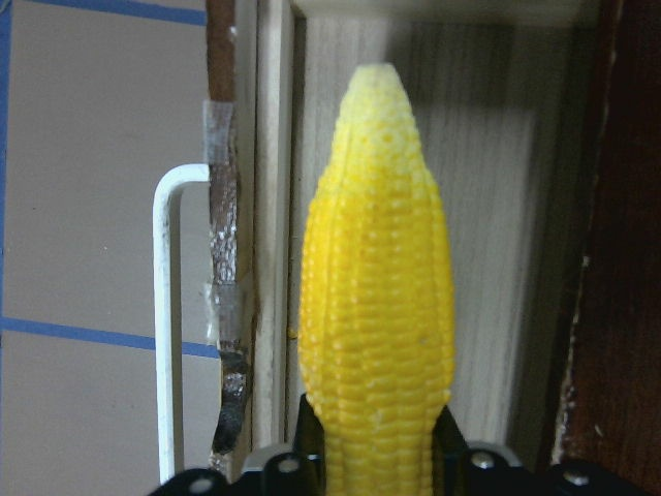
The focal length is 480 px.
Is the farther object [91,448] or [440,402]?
[91,448]

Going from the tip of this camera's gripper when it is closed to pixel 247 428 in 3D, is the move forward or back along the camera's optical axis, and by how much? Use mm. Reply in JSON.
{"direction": "forward", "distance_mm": 44}

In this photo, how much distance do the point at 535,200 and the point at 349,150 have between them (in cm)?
12.5

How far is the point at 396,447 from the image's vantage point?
0.133m

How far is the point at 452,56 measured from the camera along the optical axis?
0.218m

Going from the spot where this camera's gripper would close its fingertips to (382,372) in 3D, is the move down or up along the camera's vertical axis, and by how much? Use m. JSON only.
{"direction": "up", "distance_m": 0.024}

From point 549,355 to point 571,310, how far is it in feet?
0.104

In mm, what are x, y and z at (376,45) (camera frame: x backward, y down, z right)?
(-219, -93, 20)

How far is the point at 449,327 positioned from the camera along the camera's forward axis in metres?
0.137

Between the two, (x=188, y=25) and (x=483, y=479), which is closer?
(x=483, y=479)

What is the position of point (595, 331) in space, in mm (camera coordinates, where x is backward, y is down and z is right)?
(-148, 25, 81)

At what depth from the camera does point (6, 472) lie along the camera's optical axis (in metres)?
0.388

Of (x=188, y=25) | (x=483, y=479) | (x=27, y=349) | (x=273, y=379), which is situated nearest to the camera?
(x=483, y=479)

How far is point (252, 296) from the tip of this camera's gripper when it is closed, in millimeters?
69

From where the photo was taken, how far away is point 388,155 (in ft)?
0.429

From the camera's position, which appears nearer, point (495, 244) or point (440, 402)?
point (440, 402)

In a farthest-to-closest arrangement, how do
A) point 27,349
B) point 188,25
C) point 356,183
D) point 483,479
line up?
point 27,349
point 188,25
point 356,183
point 483,479

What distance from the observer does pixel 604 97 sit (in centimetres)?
13.8

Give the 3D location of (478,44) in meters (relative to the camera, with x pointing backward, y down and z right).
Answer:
(-0.215, -0.092, 0.065)

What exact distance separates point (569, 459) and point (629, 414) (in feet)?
0.173

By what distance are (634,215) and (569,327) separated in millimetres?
39

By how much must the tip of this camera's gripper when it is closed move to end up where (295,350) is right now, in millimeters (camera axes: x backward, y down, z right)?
(-60, -11, -30)

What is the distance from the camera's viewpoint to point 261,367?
0.682ft

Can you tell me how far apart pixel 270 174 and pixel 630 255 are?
12.8 centimetres

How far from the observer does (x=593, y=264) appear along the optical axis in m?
0.144

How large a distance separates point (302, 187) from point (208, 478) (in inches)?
5.73

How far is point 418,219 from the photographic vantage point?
13.2 cm
